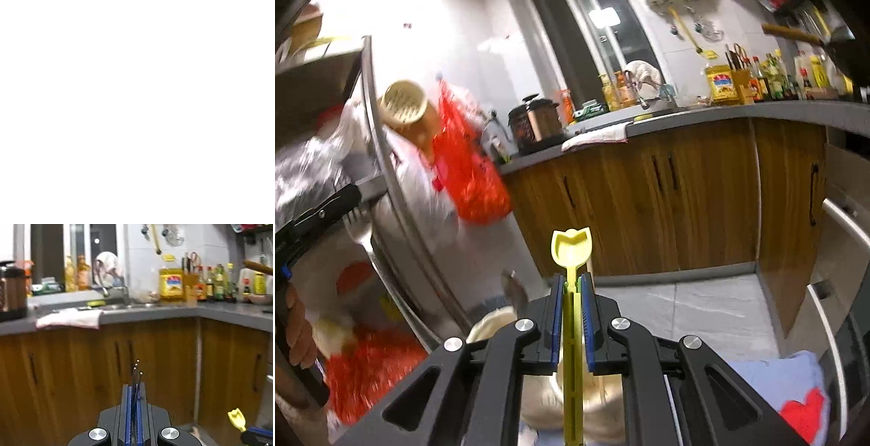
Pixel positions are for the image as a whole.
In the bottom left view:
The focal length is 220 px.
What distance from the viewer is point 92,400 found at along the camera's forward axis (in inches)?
40.65

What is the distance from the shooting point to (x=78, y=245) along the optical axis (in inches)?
60.41

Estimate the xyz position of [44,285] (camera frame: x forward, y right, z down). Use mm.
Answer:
(1414, -645, -349)

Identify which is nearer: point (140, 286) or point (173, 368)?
point (173, 368)

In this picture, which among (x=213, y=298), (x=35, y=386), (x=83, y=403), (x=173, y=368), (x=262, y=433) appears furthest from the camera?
(x=213, y=298)

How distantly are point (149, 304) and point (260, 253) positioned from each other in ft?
2.663

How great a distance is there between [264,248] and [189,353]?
82.6cm

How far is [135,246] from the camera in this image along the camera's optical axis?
4.924ft

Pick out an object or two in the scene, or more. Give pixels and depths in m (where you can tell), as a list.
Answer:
- metal fork (136,374)
- spoon (236,419): 0.240 m

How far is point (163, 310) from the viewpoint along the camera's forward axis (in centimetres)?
101.9

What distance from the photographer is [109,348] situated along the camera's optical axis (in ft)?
3.302

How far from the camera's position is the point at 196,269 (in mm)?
1405

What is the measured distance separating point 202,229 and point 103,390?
1225 millimetres

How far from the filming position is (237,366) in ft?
2.732

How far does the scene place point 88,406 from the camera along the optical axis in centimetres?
103.3

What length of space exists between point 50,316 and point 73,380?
1.044ft

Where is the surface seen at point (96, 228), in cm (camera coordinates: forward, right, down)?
(155.1, -31.7, -83.6)

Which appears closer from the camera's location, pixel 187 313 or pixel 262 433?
pixel 262 433
